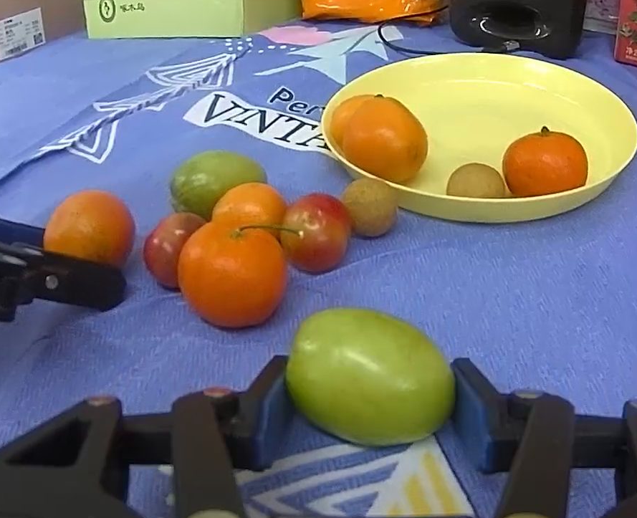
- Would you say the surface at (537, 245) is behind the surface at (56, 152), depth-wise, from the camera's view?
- no
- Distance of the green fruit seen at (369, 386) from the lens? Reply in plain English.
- It's roughly 118 mm from the lens.
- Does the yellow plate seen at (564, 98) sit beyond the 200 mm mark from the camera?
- yes
